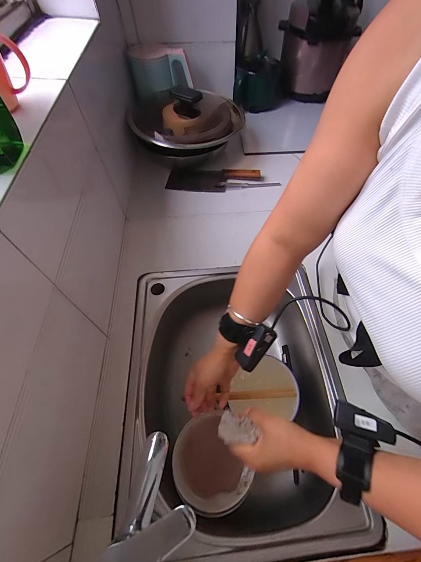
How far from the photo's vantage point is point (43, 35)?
22.48 inches

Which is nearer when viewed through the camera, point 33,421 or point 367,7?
point 33,421

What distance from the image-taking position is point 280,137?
1.051 metres

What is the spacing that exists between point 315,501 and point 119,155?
0.894m

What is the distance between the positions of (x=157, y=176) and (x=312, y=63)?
26.72 inches

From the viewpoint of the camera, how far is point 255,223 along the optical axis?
76.0 cm

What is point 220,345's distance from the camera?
18.19 inches

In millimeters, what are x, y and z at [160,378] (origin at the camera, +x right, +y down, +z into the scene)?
(-116, 226, 684)

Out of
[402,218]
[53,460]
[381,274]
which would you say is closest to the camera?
[402,218]

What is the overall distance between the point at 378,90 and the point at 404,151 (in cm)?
5.1

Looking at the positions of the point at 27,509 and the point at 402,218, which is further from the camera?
the point at 27,509

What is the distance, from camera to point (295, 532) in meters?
0.424

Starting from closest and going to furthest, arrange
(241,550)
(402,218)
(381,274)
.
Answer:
(402,218) → (381,274) → (241,550)

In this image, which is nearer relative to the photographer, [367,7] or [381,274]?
[381,274]

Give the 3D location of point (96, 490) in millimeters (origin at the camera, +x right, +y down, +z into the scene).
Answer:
(-174, 321, 470)

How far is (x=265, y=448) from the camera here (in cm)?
37.3

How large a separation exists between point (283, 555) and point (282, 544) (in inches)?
0.43

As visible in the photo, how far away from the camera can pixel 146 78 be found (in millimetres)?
944

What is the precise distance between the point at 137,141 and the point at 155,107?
5.52 inches

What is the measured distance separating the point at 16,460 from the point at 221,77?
1168 millimetres

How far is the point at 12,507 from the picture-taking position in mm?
430

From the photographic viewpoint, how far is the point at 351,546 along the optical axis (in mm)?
406

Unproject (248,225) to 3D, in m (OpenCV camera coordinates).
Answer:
(0.112, -0.165, 0.763)
